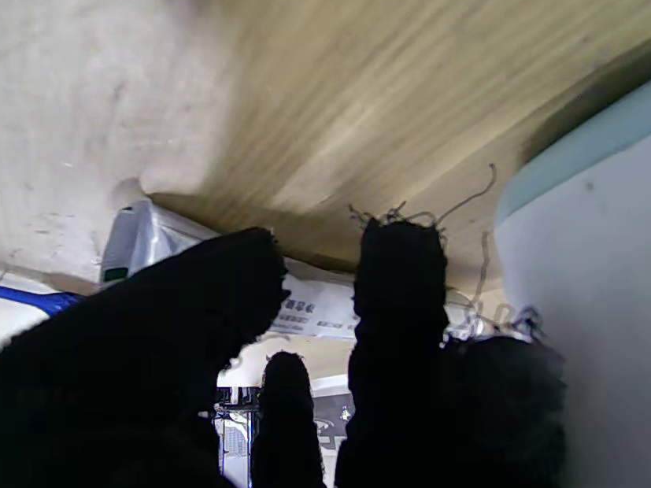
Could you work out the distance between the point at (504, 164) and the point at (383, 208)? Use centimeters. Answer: Best guess: 3.6 centimeters.
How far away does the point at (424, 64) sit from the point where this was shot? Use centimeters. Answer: The depth is 8.1 centimeters.
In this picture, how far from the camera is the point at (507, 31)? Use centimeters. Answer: That's 7.6 centimeters.
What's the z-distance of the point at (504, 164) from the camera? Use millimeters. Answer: I'd estimate 117 millimeters.
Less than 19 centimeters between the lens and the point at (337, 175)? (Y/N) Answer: Y.
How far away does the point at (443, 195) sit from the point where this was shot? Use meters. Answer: It's 0.131 meters away.
